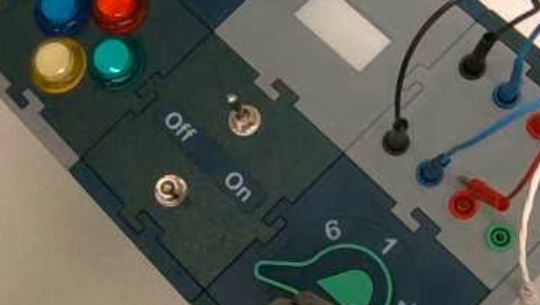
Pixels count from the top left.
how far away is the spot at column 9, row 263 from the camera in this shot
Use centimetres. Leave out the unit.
41.8

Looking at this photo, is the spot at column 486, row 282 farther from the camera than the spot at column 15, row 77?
Nope

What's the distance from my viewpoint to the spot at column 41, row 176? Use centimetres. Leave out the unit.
43.2

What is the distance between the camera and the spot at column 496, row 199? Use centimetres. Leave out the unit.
29.2

